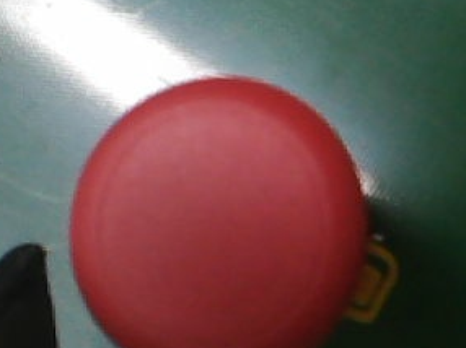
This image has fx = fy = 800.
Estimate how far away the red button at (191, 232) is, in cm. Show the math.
Real size ~ 3.9 cm
Edges: (72, 232), (365, 232)
Size in the image = 365 - 72 = 293 px
Distance = focal length * real size / size in the image = 800 * 3.9 / 293 = 10.6 cm
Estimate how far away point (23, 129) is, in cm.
18.1
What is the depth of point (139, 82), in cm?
18.0
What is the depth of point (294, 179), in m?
0.104
